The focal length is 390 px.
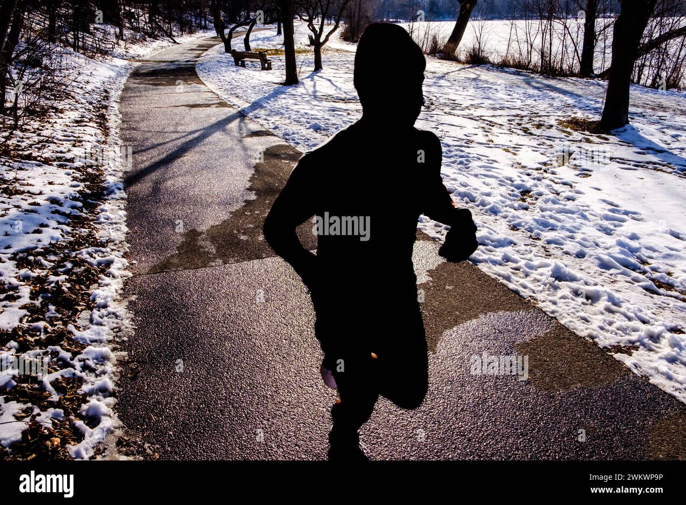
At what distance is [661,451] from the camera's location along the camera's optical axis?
2.16 m

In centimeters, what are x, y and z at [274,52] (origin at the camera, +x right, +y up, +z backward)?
(-461, 1352, -2628)

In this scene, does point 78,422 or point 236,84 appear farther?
point 236,84

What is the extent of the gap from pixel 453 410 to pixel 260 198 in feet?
13.2

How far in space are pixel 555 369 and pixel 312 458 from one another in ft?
5.88

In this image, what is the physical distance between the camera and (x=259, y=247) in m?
4.34

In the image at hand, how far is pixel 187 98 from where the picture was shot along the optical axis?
11.8 m

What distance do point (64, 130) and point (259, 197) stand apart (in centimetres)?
506

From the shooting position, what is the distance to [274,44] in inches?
1257

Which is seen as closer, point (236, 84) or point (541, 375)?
point (541, 375)

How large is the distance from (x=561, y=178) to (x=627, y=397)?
4.60 metres

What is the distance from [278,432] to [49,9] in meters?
10.7

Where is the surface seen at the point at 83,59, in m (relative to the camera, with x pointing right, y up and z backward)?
(-10.25, 7.64, -15.35)

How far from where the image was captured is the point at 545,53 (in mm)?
16651

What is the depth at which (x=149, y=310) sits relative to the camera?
3.29 meters

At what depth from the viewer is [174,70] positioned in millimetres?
17805

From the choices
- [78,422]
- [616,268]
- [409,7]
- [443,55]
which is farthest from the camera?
[409,7]

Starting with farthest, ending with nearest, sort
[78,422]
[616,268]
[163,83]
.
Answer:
[163,83] > [616,268] > [78,422]

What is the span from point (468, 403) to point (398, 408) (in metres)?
0.45

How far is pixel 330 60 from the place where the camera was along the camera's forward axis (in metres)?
21.9

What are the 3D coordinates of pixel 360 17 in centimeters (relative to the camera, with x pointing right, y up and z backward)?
(137, 1818, -3019)

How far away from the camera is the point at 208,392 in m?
2.53
